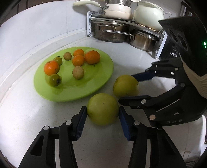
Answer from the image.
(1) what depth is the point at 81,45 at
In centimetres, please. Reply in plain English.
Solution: The z-distance from the camera to the point at 81,45 is 31.6 cm.
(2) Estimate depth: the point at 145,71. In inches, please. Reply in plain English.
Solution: The depth of the point at 145,71 is 5.4 in.
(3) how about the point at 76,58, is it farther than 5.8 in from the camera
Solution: yes
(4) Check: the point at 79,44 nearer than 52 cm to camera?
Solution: yes
